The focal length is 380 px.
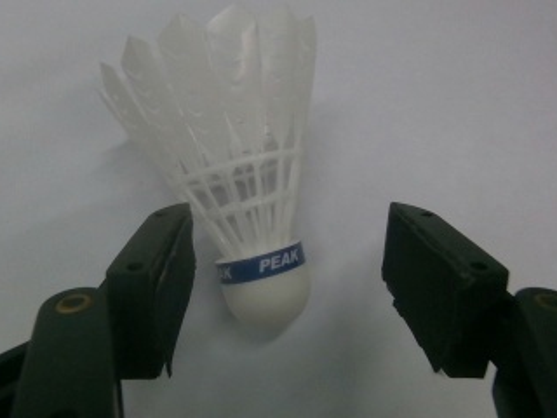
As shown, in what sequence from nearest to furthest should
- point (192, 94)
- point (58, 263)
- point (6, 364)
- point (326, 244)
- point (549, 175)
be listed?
point (6, 364) < point (192, 94) < point (58, 263) < point (326, 244) < point (549, 175)

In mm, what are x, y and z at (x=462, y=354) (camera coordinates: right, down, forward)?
(35, 27, 73)

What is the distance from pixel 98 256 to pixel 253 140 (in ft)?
0.210

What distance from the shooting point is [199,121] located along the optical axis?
3.58 inches

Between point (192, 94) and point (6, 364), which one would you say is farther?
point (192, 94)

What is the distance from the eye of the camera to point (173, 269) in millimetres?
76

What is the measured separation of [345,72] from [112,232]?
0.367 feet

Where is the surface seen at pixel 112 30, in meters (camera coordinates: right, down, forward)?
(-0.065, -0.070, 0.143)

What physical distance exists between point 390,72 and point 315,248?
8.6 cm

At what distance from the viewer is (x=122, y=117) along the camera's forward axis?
94mm

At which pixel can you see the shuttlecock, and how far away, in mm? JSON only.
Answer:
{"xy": [249, 166], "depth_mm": 98}

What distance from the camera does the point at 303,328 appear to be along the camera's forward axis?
0.405 ft

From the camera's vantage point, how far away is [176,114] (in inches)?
3.53

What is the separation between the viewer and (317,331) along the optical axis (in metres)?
0.124

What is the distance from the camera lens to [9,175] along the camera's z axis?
0.388 feet

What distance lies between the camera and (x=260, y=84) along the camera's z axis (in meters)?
0.088

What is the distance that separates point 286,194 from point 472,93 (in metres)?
0.116

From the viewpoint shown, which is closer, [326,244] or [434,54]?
[326,244]
